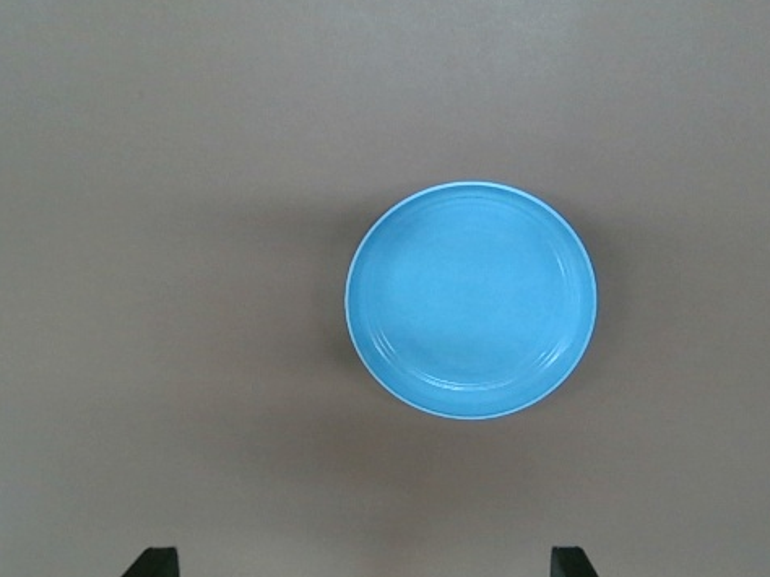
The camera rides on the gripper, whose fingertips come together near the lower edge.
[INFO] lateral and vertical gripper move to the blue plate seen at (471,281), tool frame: right: 0.063 m, then up: 0.064 m
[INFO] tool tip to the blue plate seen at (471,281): 0.364 m
